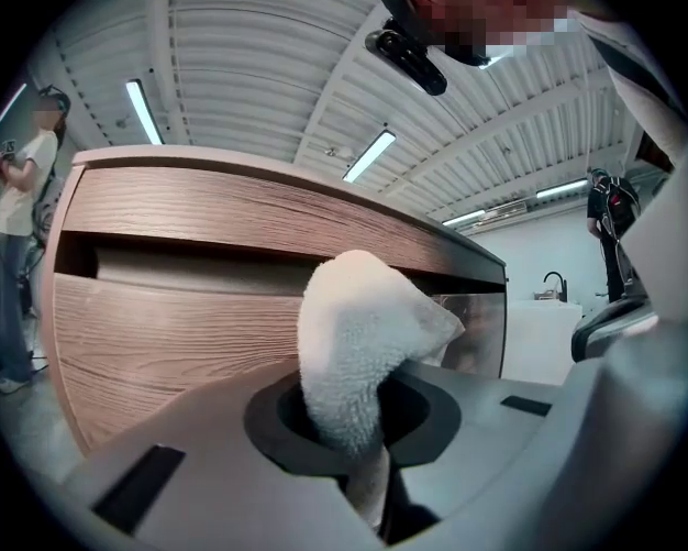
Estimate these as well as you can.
Prompt: Verify: the spot at pixel <465, 204> has smaller depth from the camera than the spot at pixel <398, 174>. Return JSON.
Response: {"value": false}

Prompt: Please report how much more distance separates the camera from the spot at pixel <415, 249> than from the spot at pixel <300, 202>. [metres] Return JSON.
Response: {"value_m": 0.07}

Prompt: If you stretched a string from the spot at pixel <454, 195> straight to the spot at pixel <398, 174>, how long would it be, in metres? Return JSON.
Response: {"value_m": 1.60}

Prompt: Can you tell how far the spot at pixel <474, 188> is from the camera, in metres? Return JSON.
Response: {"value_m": 2.86}

Prompt: Tell me how far into the scene the spot at pixel <454, 195> sits, measured from the camera. [metres] Return JSON.
Response: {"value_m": 3.26}

